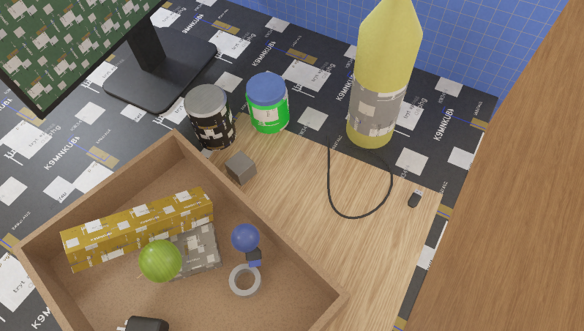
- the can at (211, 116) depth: 64 centimetres
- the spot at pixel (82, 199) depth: 61 centimetres
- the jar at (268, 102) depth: 67 centimetres
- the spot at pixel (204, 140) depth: 70 centimetres
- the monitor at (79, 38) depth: 63 centimetres
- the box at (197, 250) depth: 60 centimetres
